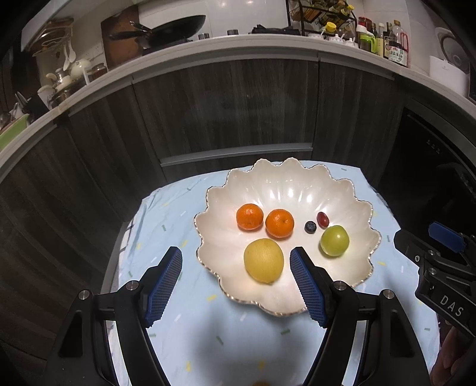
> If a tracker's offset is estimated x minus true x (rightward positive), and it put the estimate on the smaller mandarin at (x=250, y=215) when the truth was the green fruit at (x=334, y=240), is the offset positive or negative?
negative
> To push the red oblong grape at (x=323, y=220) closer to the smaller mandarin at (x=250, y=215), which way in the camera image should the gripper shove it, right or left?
left
